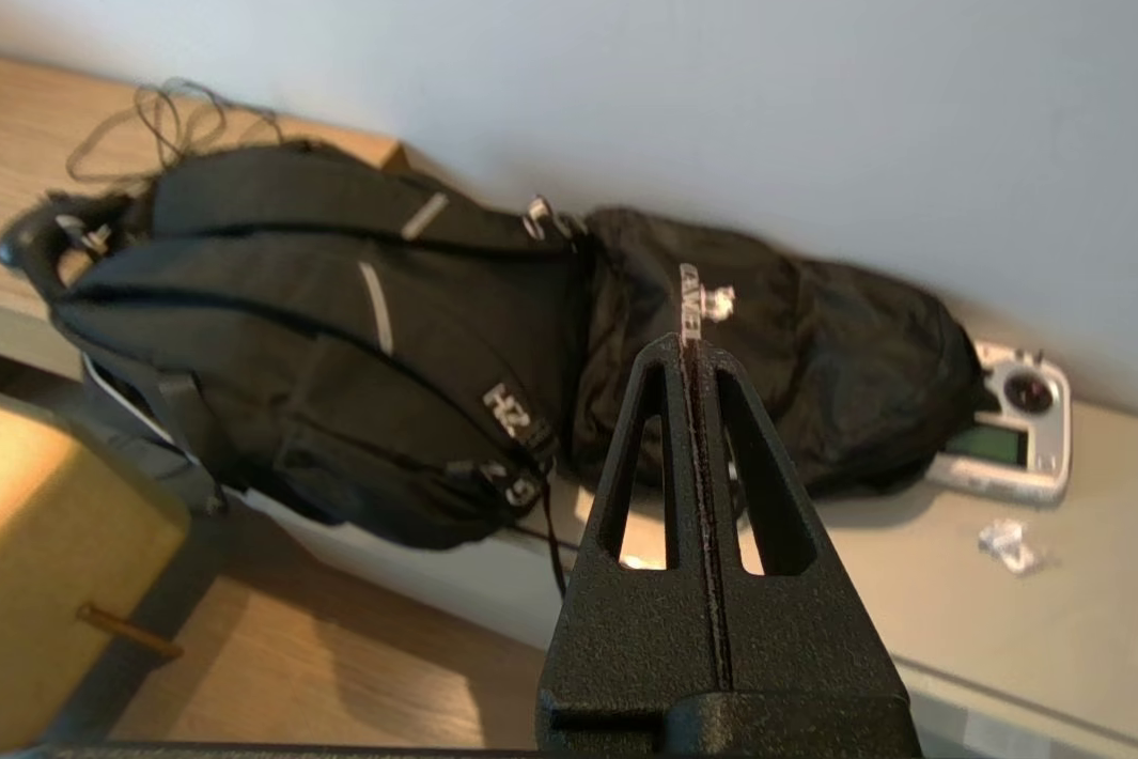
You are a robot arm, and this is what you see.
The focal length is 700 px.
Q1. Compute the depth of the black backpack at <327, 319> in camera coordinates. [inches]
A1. 20.3 in.

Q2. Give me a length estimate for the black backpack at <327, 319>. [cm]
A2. 52.7 cm.

